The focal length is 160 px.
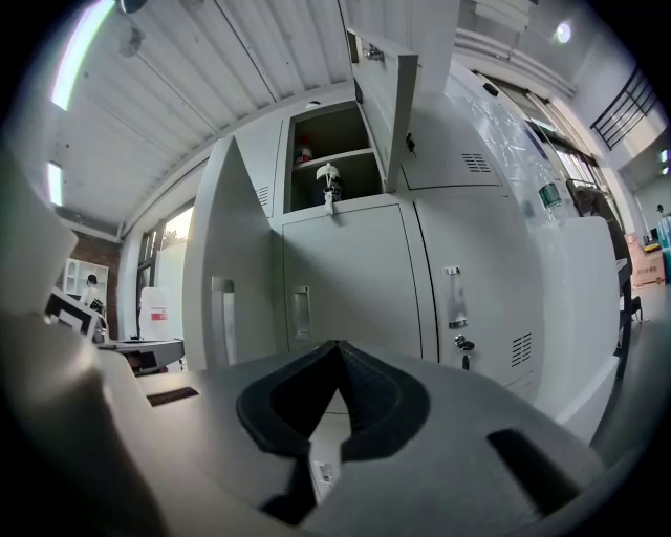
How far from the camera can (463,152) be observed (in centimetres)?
28.2

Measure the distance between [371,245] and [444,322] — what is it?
0.20 metres

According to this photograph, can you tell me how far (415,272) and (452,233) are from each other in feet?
0.36

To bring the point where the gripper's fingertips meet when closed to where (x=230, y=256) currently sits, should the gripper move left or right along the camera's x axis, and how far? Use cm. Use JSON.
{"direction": "left", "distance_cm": 9.8}

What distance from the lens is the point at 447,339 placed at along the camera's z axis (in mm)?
235

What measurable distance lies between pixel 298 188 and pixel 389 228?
312 millimetres

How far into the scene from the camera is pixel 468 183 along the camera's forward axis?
27.1 centimetres

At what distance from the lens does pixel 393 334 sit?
26.1 cm

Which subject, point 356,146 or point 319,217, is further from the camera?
point 356,146

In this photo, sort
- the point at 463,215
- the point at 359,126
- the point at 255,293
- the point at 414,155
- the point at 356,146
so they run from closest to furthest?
the point at 255,293, the point at 463,215, the point at 414,155, the point at 359,126, the point at 356,146

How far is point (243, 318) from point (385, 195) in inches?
12.93

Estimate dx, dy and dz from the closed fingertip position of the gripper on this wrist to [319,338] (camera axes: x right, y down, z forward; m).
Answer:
(-0.027, 0.085, 0.180)

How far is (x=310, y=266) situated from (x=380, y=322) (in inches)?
6.69

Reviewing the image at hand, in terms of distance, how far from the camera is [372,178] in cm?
49.6

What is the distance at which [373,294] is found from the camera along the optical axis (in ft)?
0.92

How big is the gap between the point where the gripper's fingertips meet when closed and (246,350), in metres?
0.12

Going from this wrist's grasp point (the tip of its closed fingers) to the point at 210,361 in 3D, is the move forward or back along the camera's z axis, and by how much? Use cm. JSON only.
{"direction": "back", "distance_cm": 2.2}

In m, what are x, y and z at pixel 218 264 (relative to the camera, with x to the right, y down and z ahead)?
(-0.100, -0.001, 0.115)

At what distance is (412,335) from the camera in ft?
0.83

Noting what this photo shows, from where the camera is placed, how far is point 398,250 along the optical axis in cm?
28.4

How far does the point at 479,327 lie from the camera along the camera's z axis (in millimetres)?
224

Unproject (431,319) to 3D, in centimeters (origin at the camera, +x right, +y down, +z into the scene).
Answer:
(16.9, 9.5, 25.0)

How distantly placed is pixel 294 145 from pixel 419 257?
0.52m

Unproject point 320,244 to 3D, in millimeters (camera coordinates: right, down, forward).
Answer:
(-34, -43, 319)

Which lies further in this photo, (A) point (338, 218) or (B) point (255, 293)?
(A) point (338, 218)

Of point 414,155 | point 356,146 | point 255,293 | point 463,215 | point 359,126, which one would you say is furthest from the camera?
point 356,146

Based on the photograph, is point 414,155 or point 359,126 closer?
point 414,155
